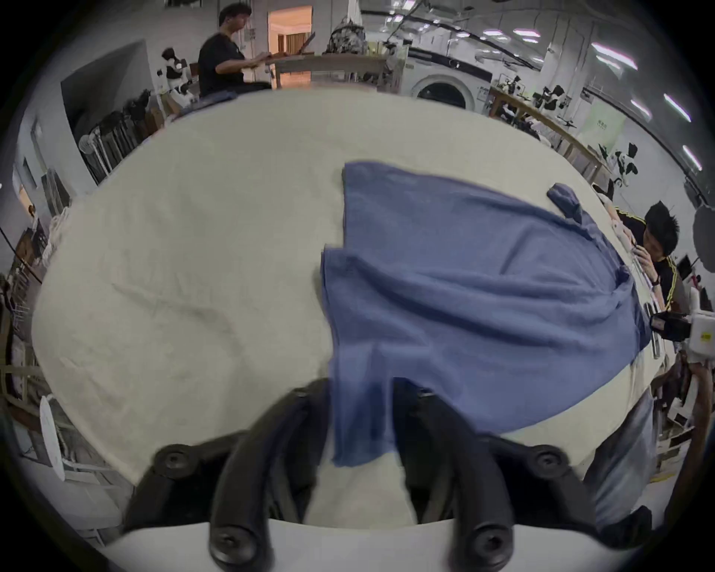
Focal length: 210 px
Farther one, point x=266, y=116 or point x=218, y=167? point x=266, y=116
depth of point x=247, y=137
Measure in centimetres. 30.6
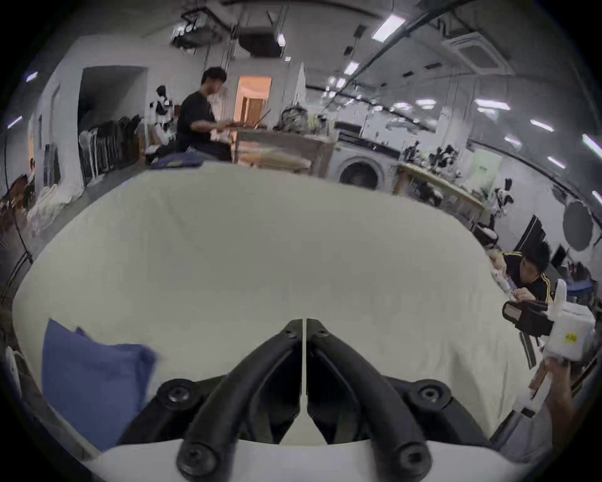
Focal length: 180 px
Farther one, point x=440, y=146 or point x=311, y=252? point x=440, y=146
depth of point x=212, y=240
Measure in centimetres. 36.2
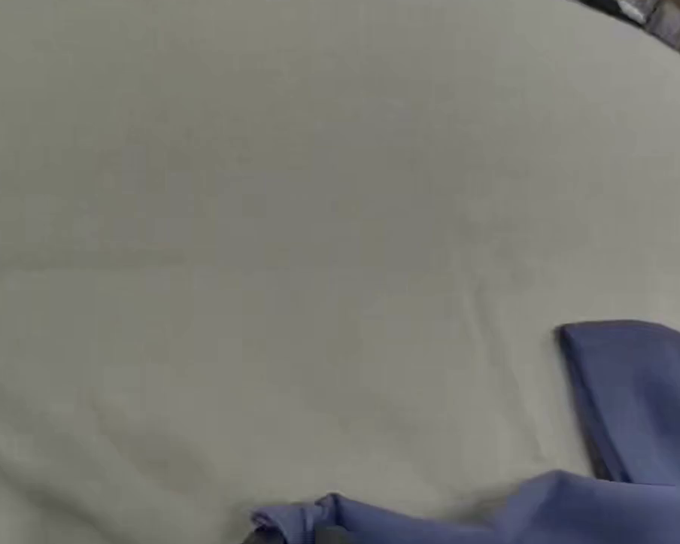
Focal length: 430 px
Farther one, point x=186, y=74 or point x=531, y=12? point x=531, y=12
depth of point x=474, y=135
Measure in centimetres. 25.8
